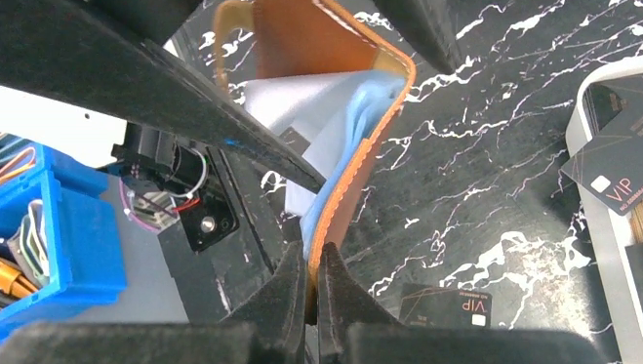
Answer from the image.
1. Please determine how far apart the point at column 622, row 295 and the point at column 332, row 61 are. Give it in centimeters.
30.0
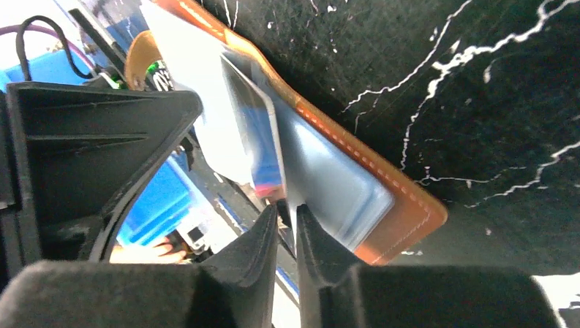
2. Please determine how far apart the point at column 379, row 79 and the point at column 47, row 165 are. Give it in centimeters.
14.0
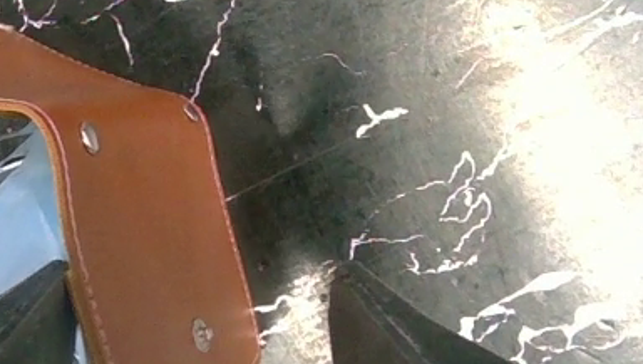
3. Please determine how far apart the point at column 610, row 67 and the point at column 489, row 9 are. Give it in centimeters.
3.6
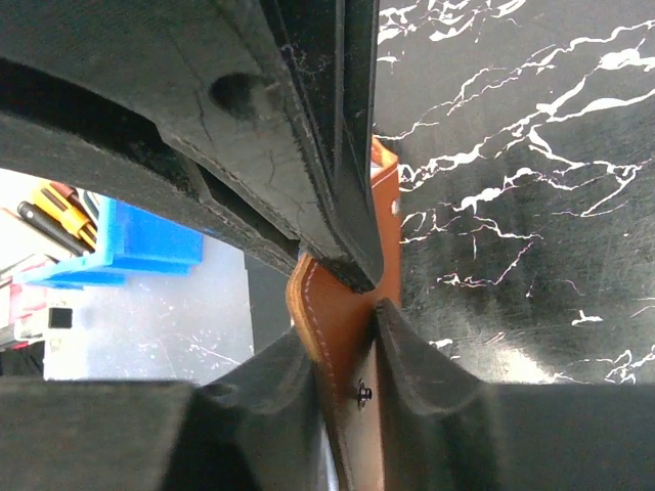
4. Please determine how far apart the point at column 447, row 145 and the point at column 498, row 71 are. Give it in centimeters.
6.2
